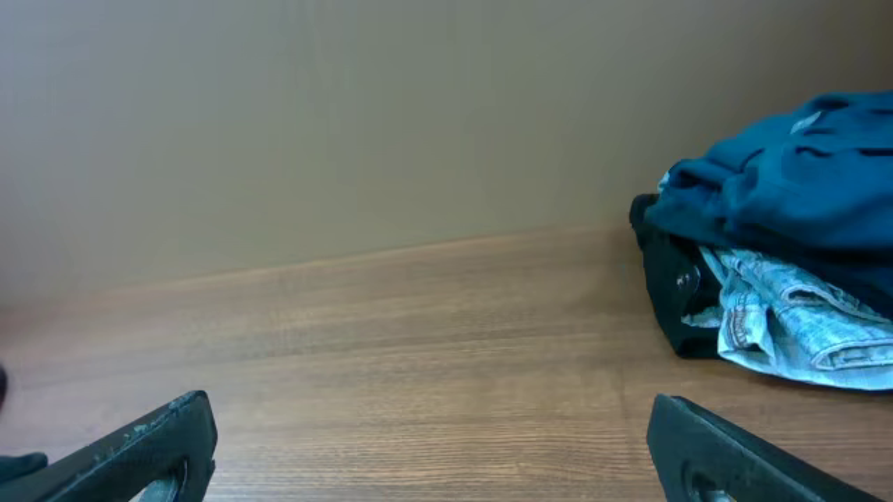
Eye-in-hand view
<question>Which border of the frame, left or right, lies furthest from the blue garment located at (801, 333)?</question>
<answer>left</answer>
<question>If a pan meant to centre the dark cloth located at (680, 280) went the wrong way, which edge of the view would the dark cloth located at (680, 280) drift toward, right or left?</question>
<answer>right</answer>
